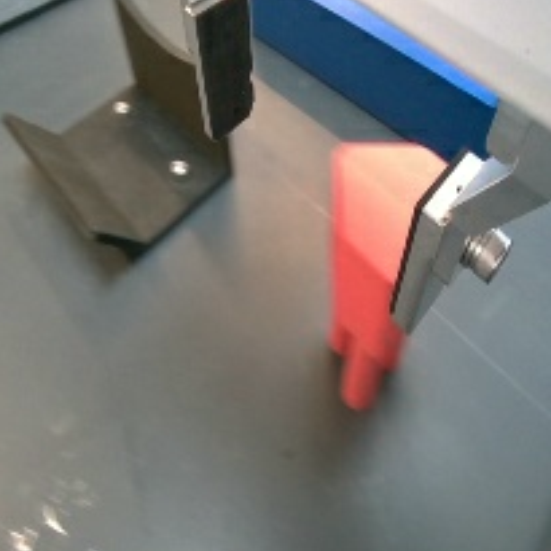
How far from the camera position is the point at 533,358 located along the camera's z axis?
23.6cm

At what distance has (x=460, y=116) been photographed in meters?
0.281

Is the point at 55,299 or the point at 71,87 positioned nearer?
the point at 55,299

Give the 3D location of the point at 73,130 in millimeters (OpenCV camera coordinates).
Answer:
(-156, -85, 330)

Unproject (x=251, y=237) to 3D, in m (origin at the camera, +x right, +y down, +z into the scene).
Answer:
(-0.016, -0.019, 0.284)

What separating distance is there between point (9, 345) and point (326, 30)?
27.8 cm

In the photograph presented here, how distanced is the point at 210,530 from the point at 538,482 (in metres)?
0.165

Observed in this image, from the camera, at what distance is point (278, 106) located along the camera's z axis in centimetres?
34.8

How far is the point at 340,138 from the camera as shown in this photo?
0.327 meters

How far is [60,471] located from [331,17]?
29.2cm

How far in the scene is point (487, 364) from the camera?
236 mm

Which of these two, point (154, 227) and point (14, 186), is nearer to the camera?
point (154, 227)

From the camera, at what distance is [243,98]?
0.155 meters

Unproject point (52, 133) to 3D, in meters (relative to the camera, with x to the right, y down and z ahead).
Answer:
(-0.169, -0.081, 0.322)

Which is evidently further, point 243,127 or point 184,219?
point 243,127

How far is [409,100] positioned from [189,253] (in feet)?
0.590

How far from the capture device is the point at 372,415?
8.86 inches

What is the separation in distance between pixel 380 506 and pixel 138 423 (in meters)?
0.131

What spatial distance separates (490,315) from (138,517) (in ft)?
0.706

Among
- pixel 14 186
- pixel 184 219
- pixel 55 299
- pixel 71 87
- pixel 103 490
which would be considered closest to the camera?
pixel 103 490

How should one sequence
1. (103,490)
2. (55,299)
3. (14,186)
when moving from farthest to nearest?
(14,186)
(55,299)
(103,490)

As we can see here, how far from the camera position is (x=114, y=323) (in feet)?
0.843

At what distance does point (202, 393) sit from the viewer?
0.769ft
